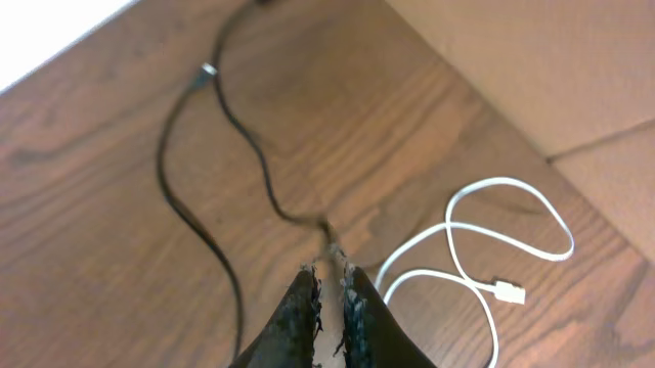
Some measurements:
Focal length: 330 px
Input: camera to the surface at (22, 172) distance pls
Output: 12.5in
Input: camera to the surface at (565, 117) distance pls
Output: 10.7in
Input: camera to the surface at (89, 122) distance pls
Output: 12.9in
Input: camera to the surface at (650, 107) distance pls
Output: 8.4in
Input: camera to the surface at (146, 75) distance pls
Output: 13.3in
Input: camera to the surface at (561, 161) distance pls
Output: 12.1in
